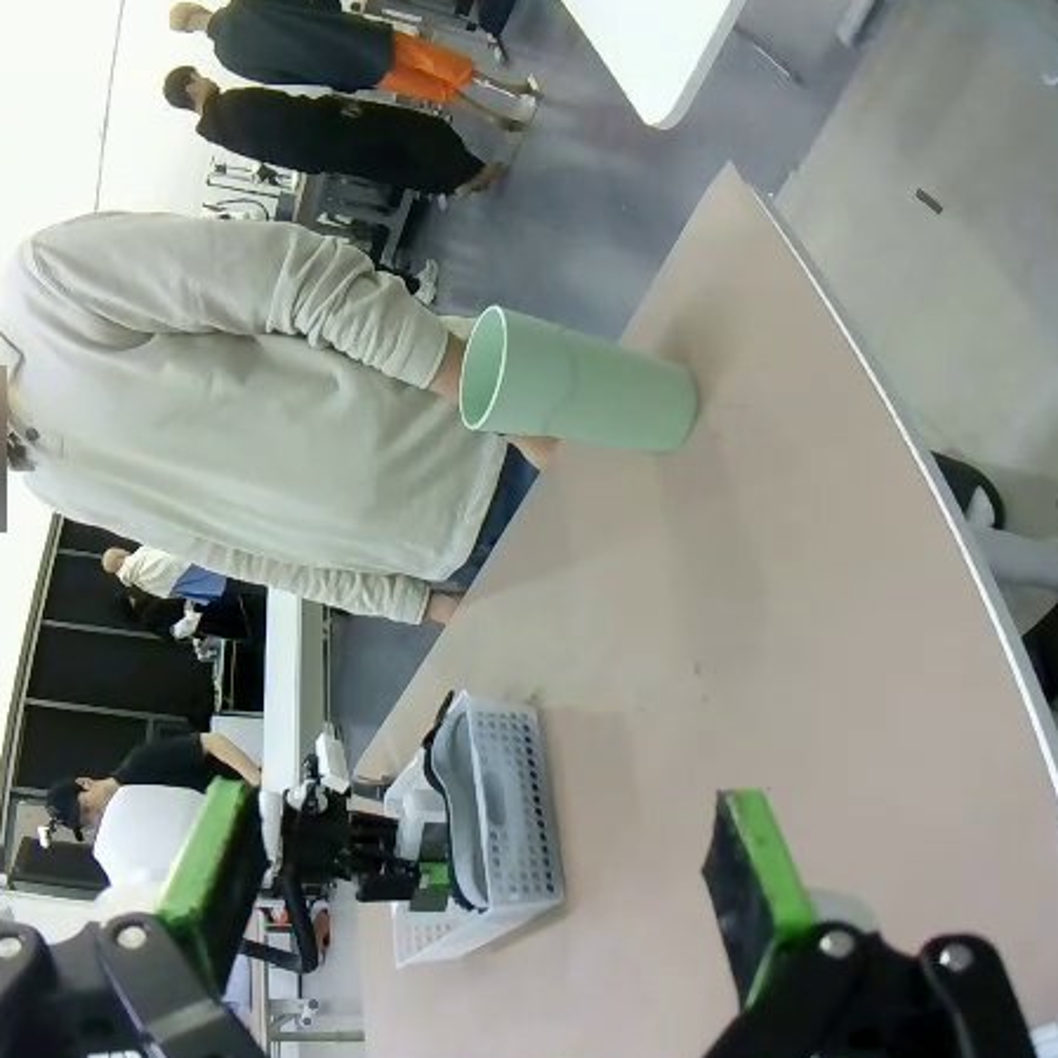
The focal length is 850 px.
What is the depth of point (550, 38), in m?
3.479
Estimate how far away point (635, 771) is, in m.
0.611
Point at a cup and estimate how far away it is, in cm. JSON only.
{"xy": [576, 382], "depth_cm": 55.8}
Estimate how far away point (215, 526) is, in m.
1.002
